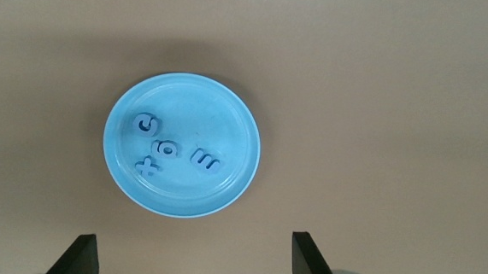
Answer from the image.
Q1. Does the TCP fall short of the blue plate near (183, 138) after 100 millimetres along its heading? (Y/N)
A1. Y.

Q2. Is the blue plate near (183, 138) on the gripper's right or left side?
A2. Left.

